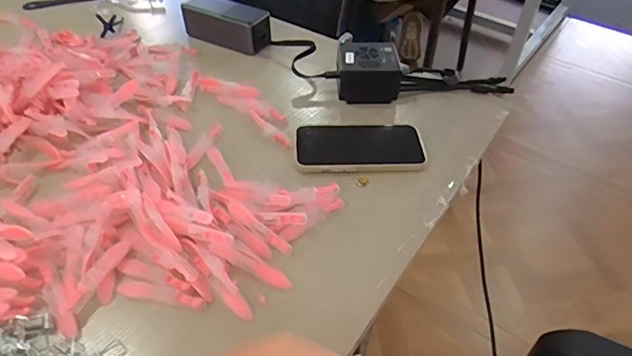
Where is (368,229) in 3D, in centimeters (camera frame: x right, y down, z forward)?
(5.2, 5.1, 43.7)

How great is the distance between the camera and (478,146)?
516 mm

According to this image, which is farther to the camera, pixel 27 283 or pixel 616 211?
pixel 616 211

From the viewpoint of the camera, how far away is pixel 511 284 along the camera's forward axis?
126.0cm

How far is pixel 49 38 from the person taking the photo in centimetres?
65.2

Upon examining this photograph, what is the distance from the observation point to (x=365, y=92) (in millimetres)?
558

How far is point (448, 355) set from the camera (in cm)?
115.3

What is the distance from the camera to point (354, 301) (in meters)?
0.38

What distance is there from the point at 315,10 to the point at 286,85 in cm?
122.6

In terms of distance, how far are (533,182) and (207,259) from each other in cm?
144.7

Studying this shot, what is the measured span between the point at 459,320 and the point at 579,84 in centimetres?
153.2

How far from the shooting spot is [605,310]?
123.9 cm

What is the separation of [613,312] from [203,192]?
1.30 meters

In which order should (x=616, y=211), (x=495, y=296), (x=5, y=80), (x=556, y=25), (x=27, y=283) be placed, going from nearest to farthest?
(x=27, y=283) → (x=5, y=80) → (x=495, y=296) → (x=616, y=211) → (x=556, y=25)

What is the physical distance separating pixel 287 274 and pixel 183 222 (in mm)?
106

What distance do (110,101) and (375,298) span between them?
38.1cm

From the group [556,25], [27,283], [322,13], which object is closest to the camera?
[27,283]

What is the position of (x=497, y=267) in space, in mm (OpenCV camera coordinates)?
(532, 263, 1282)

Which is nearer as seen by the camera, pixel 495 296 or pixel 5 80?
pixel 5 80

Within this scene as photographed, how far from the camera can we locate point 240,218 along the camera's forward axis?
422mm

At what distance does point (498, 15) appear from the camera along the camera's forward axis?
7.790 ft

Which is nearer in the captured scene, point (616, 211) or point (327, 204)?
point (327, 204)

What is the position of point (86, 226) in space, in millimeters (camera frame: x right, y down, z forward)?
(-207, 44, 409)
